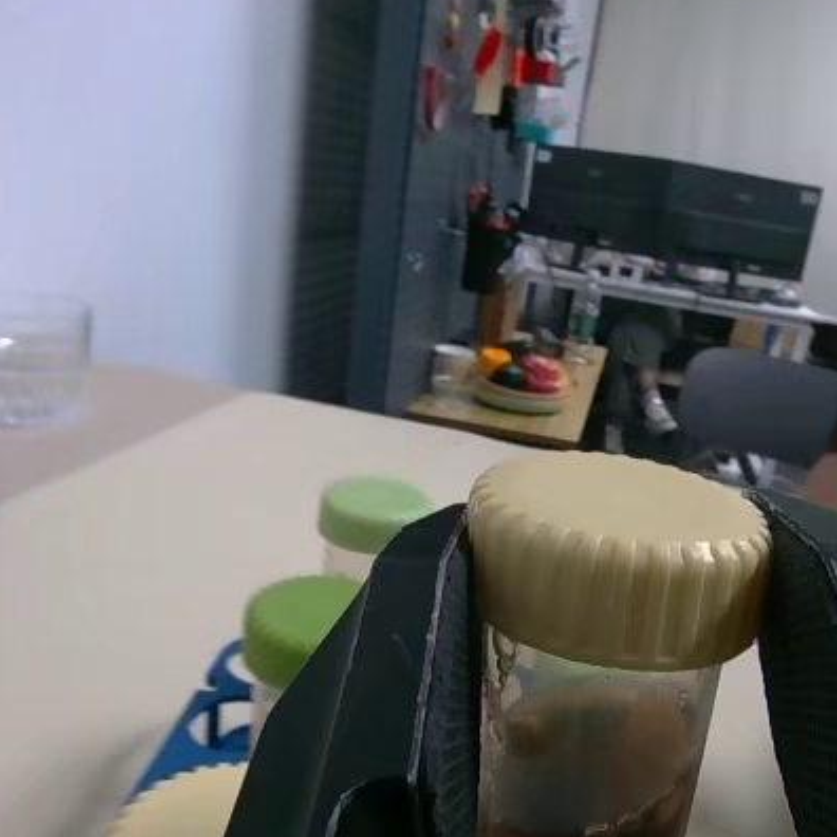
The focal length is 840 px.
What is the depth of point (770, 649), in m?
0.085
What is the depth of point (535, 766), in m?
0.085
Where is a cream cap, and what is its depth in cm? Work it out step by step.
Position in the image: (620, 556)
Endpoints: (471, 541), (764, 583)
Apparent size = √((764 − 471)² + (583 − 541)²) = 296 px
Physical size ≈ 2.9 cm
Distance = focal length × physical size ÷ apparent size = 840 × 2.9 ÷ 296 = 8.2 cm
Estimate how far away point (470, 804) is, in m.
0.074
